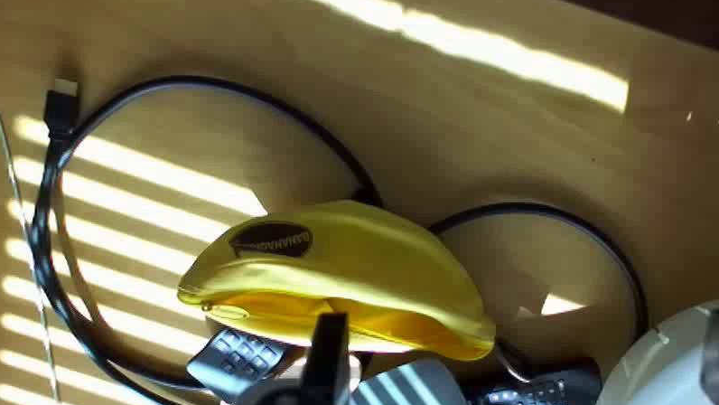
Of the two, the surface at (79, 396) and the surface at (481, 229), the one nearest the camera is the surface at (481, 229).
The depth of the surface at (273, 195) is 46 cm.
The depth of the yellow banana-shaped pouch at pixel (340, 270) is 41 cm.
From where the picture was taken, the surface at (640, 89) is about 41 cm away.
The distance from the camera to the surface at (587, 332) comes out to 45 cm.
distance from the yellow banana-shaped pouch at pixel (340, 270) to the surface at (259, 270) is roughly 5 cm
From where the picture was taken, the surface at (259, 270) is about 41 cm away.
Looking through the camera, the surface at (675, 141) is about 42 cm away.
